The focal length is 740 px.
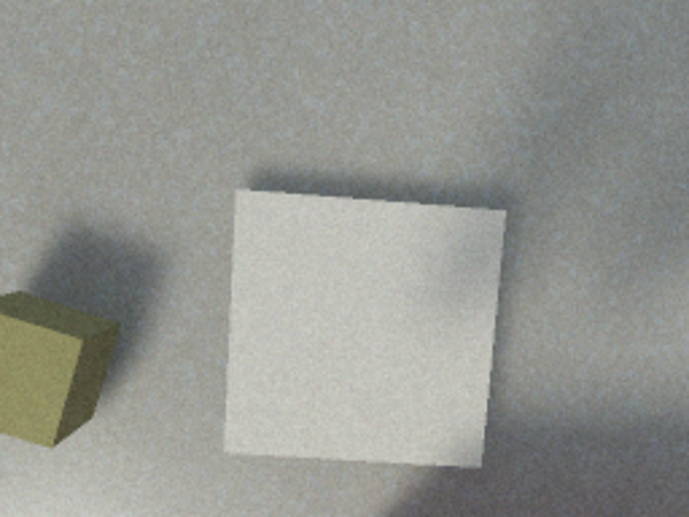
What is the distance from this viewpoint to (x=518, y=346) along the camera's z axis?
22.2 cm

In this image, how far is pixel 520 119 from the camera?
0.718 ft

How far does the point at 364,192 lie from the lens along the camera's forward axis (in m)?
0.221

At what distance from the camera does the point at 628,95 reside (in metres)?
0.218

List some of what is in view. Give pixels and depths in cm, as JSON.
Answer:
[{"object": "tile", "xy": [361, 329], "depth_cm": 21.4}]

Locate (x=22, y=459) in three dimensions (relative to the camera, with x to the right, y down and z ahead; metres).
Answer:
(-0.098, 0.062, 0.228)

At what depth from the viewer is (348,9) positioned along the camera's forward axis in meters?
0.218

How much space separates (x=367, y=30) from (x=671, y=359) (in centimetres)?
13.5

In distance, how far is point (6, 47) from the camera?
221 millimetres

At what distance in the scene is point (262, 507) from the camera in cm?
22.7

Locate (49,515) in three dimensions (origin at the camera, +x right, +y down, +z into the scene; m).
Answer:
(-0.091, 0.080, 0.228)

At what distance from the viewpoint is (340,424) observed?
0.707ft
